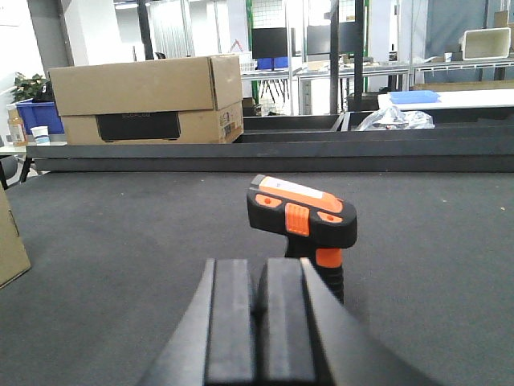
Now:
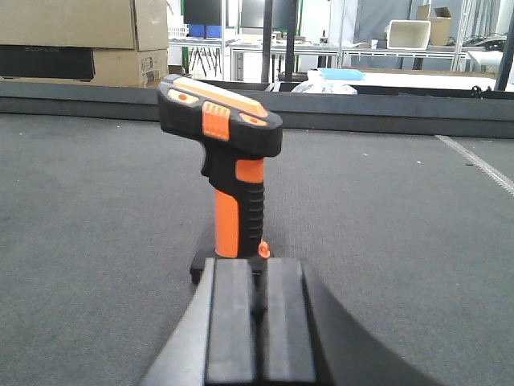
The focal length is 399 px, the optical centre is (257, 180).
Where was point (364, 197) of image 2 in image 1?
[444, 254]
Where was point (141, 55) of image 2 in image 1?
[219, 113]
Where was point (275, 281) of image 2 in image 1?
on the gripper
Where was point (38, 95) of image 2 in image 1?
[134, 155]
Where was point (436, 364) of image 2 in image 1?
out of view
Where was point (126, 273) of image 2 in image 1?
hidden
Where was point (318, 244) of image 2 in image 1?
[398, 311]
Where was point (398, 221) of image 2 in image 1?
[482, 283]
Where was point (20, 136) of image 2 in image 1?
[122, 196]
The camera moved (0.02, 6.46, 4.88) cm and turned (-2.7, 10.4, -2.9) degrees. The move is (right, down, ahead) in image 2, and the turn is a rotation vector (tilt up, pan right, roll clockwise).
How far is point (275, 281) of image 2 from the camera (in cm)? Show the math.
Same point in image 1: it moves with the camera, so can't triangulate
Estimated depth ≈ 10.1 cm
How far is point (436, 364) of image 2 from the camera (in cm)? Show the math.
Same point in image 1: out of view, so can't triangulate
Estimated depth ≈ 30.0 cm
